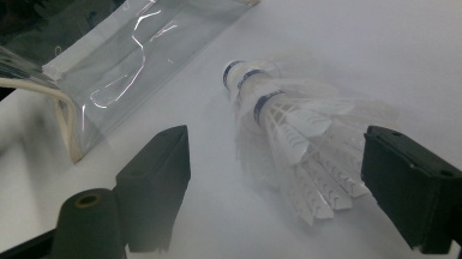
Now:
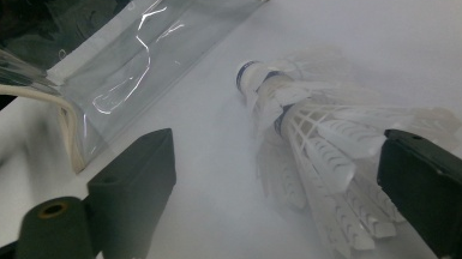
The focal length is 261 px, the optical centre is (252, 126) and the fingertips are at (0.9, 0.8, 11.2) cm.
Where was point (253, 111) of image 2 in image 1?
[236, 105]
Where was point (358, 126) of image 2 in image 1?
[314, 113]
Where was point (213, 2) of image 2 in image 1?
[204, 5]
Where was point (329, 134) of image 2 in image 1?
[293, 121]
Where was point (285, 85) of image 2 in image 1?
[263, 82]
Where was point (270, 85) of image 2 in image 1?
[251, 82]
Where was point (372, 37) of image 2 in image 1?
[344, 41]
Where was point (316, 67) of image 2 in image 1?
[292, 67]
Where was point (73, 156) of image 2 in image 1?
[71, 147]
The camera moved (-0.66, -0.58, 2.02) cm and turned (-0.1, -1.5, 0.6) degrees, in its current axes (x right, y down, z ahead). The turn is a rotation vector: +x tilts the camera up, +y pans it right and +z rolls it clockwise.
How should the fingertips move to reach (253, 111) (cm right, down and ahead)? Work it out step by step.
Same point in image 1: (236, 105)
Lens distortion: small
With the camera's turn undone = (236, 105) rotated by (0.1, 1.5, -0.6) degrees = (243, 105)
Shift in x = 243 − 253 = -10 px
Pixels from centre = 243 − 252 = -9 px
Depth = (focal length × move right − pixels from centre × move ahead) ÷ shift = (261 × (-0.66) − (-9) × 2.02) ÷ (-10) = (-172.26 − (-18.18)) ÷ (-10) = -154.08 ÷ (-10) = 15.4 cm
Right of the camera = (x − centre x) × depth ÷ focal length = (253 − 252) × 15.4 ÷ 261 = 0.1 cm
Down from the camera = (y − centre y) × depth ÷ focal length = (111 − 126) × 15.4 ÷ 261 = -0.9 cm
Offset = (right, down, depth) − fingertips = (0.1, -0.9, 15.4) − (0.9, 0.8, 11.2) = (-0.8, -1.7, 4.2) cm
If I closed now, would that point be between the fingertips? no
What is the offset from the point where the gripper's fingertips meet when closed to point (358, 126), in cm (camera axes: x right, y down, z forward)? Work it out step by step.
Same point in image 1: (314, 113)
Lens distortion: small
With the camera's turn undone = (314, 113) rotated by (0.1, 1.5, -0.6) degrees = (321, 112)
Shift in x = 321 − 358 = -37 px
Pixels from centre = 321 − 252 = 69 px
Depth = (focal length × move right − pixels from centre × move ahead) ÷ shift = (261 × (-0.66) − 69 × 2.02) ÷ (-37) = (-172.26 − 139.38) ÷ (-37) = -311.64 ÷ (-37) = 8.4 cm
Right of the camera = (x − centre x) × depth ÷ focal length = (358 − 252) × 8.4 ÷ 261 = 3.4 cm
Down from the camera = (y − centre y) × depth ÷ focal length = (126 − 126) × 8.4 ÷ 261 = 0.0 cm
Offset = (right, down, depth) − fingertips = (3.4, 0.0, 8.4) − (0.9, 0.8, 11.2) = (2.5, -0.8, -2.8) cm
If I closed now, would that point be between the fingertips? maybe
